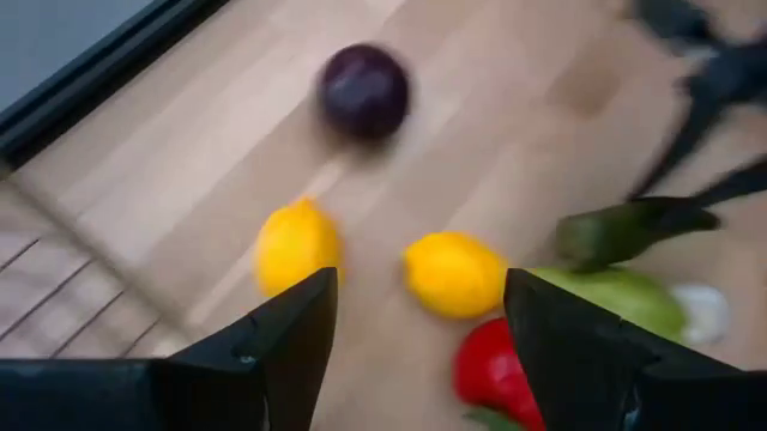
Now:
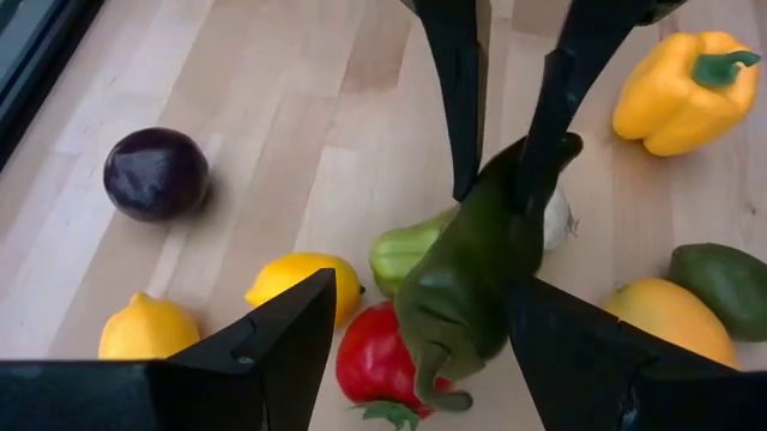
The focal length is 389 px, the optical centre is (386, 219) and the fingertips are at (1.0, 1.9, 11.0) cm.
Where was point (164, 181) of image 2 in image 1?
[371, 103]
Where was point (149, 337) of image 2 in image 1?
[311, 247]
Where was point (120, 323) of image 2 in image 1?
[283, 223]
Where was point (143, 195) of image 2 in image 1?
[353, 107]
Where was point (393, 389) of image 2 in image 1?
[516, 410]
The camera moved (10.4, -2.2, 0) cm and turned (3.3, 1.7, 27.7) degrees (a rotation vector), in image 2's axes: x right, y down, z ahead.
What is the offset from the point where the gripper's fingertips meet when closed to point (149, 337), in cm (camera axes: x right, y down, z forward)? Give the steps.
Same point in image 1: (311, 247)
Lens distortion: small
Corrected for the turn = (311, 247) rotated by (-3.3, -1.7, -27.7) degrees = (326, 304)
Parallax in x = 326 − 149 = 177 px
Pixels from centre = 326 − 386 = -60 px
Depth = (focal length × move right − pixels from centre × move ahead) ÷ parallax = (389 × 10.4 − (-60) × 0) ÷ 177 = (4045.6 − 0) ÷ 177 = 4045.6 ÷ 177 = 22.9 cm
Right of the camera ≈ -14.2 cm
Down from the camera ≈ 7.0 cm
From the fingertips = (right, down, depth) − fingertips = (-14.2, 7.0, 22.9) − (1.0, 1.9, 11.0) = (-15.2, 5.1, 11.9) cm
Is that point where the fingertips would close? no
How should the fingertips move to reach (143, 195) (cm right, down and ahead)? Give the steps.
Same point in image 1: (353, 107)
Lens distortion: small
Corrected for the turn = (353, 107) rotated by (-3.3, -1.7, -27.7) degrees = (300, 160)
Parallax in x = 300 − 143 = 157 px
Pixels from centre = 300 − 386 = -86 px
Depth = (focal length × move right − pixels from centre × move ahead) ÷ parallax = (389 × 10.4 − (-86) × 0) ÷ 157 = (4045.6 − 0) ÷ 157 = 4045.6 ÷ 157 = 25.8 cm
Right of the camera ≈ -16.3 cm
Down from the camera ≈ -1.6 cm
From the fingertips = (right, down, depth) − fingertips = (-16.3, -1.6, 25.8) − (1.0, 1.9, 11.0) = (-17.3, -3.5, 14.8) cm
Is that point where the fingertips would close? no
